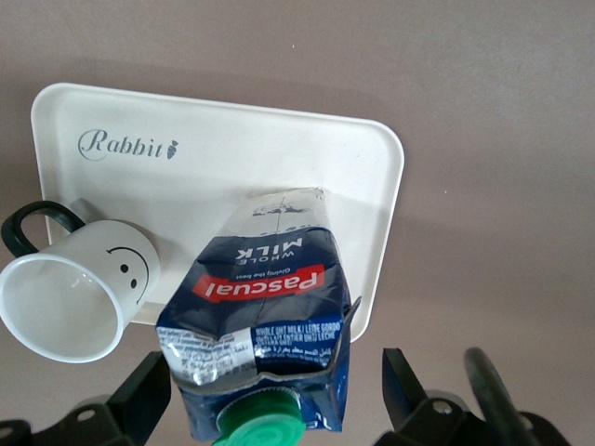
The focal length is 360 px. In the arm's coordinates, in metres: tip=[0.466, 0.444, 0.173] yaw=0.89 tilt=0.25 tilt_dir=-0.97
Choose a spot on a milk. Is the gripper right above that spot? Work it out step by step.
Milk: at (265, 316)
Going straight down, the gripper lands at: (299, 223)
Offset right in the image ~ 0.001 m
Offset up in the image ~ 0.040 m (as if seen from straight overhead; perspective puts the point's pixel below the landing spot)
Image right, in the arm's axes = (cos(yaw), sin(yaw)) = (cos(0.89), sin(0.89)) = (0.629, 0.777)
Image up, in the arm's axes = (-sin(yaw), cos(yaw)) = (-0.777, 0.629)
Move = offset right * image right + offset up * image up = 0.001 * (0.629, 0.777) + 0.040 * (-0.777, 0.629) = (-0.030, 0.026) m
Goal = tip + move = (0.466, 0.444) + (-0.030, 0.026) = (0.436, 0.470) m
Length of the move = sqrt((-0.030)**2 + 0.026**2) = 0.040 m
Lined up (within 0.02 m)? 0.040 >= 0.02, so no
